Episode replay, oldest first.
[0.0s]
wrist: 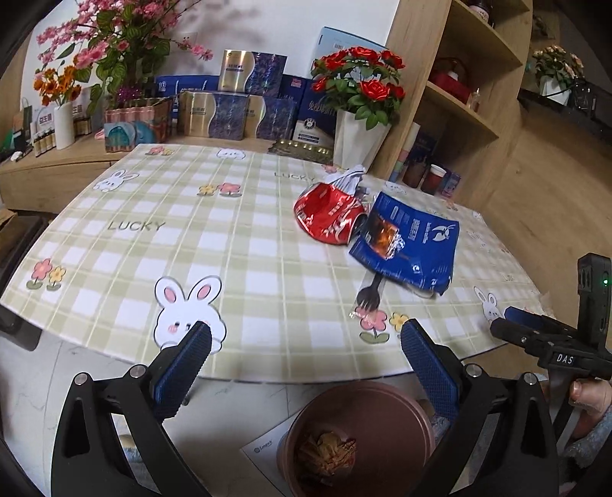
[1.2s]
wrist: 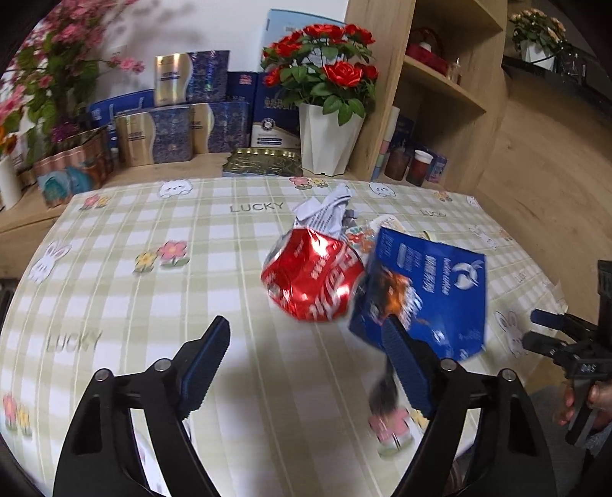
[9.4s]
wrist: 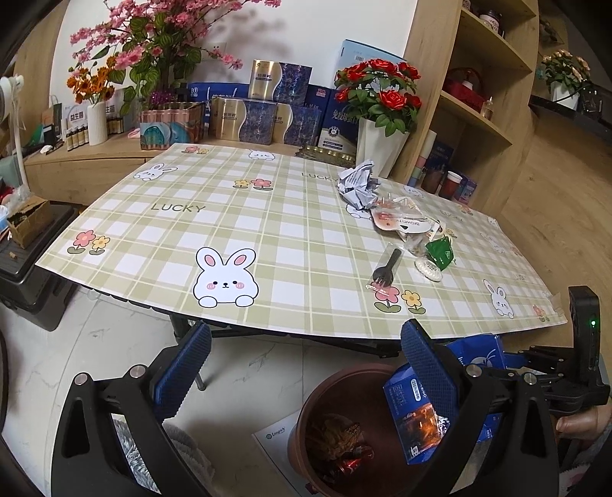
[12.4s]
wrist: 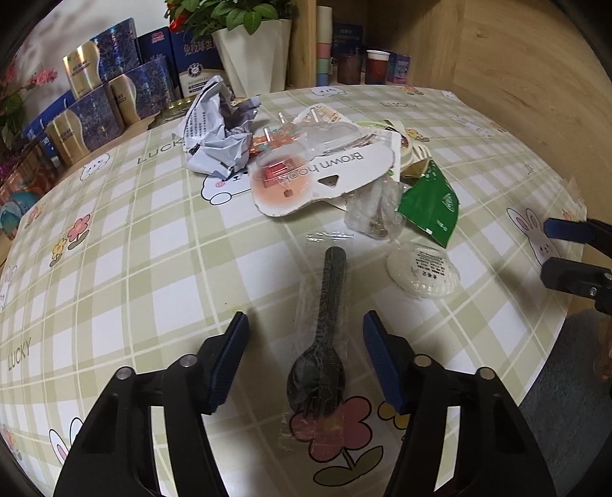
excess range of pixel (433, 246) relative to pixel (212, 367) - 3.4 inches.
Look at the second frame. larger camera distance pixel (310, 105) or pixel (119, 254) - Pixel (310, 105).
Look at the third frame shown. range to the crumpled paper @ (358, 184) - 18.1 inches.
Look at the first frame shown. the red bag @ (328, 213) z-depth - 13.4 inches.
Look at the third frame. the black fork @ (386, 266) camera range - 13.0 inches.
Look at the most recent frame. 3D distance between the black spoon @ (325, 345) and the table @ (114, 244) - 7.8 inches.
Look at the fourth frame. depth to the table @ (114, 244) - 6.4 inches.
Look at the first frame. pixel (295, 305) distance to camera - 9.6 inches.
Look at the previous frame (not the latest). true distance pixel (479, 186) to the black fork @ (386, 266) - 33.7 inches.
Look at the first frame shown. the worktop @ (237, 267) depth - 10.4 inches.
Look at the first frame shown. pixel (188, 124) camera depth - 26.1 inches.
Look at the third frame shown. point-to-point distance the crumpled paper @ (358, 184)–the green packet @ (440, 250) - 8.4 inches.
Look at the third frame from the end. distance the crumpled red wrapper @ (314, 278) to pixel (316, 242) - 1.7 inches.
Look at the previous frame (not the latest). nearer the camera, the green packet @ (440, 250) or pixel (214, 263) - Pixel (214, 263).
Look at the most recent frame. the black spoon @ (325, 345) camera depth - 4.7 inches.
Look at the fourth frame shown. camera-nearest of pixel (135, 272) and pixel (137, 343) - Pixel (137, 343).
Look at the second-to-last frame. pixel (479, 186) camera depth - 31.2 inches.
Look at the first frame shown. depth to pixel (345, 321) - 9.6 inches.
